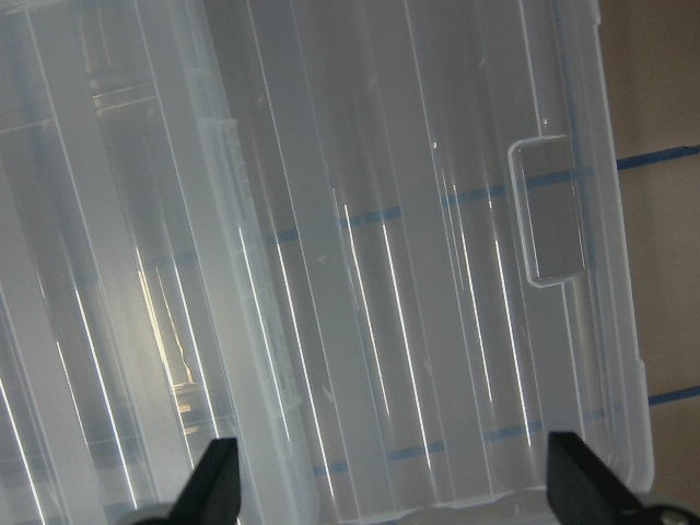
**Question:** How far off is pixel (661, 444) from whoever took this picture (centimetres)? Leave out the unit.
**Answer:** 52.0

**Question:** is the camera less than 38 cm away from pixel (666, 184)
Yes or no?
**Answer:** No

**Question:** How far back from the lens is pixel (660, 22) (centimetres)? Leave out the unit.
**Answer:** 45.5

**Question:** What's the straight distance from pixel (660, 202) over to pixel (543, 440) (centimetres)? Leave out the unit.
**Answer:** 24.9

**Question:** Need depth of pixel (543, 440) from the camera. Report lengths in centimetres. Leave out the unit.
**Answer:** 46.9

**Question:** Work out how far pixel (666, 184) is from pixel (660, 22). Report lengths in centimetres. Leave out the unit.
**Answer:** 14.6

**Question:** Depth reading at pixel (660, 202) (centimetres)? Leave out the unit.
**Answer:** 48.0

